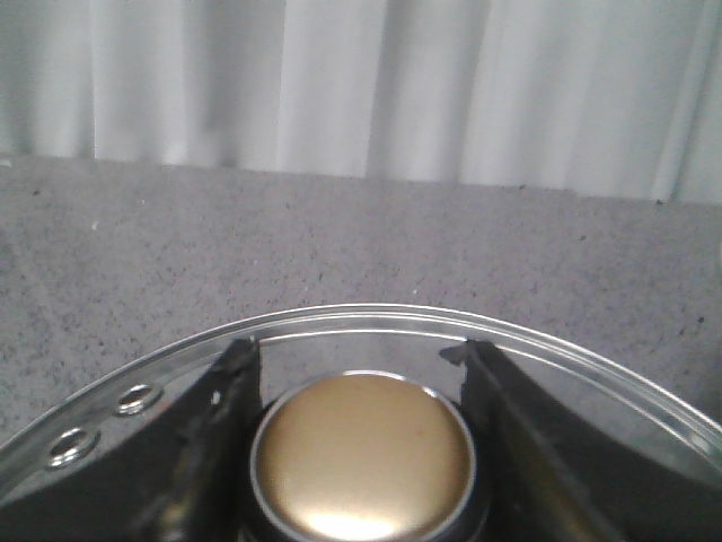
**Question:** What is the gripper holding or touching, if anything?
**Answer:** The gripper has its dark fingers around the gold-topped knob of a clear lid.

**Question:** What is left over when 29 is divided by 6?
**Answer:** The remainder is 5.

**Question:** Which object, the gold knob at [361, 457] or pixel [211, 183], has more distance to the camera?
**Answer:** My answer is pixel [211, 183].

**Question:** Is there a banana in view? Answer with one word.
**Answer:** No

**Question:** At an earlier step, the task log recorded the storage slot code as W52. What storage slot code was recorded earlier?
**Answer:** The recorded storage slot code was W52.

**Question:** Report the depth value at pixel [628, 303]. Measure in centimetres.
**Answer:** 38.0 cm.

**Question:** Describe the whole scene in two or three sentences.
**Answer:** A round, see-through lid with a shiny metal rim is in the foreground, with a gold-topped knob between dark gripper fingers. Behind it is a grey speckled surface. A pale, ridged backdrop runs across the top of the view.

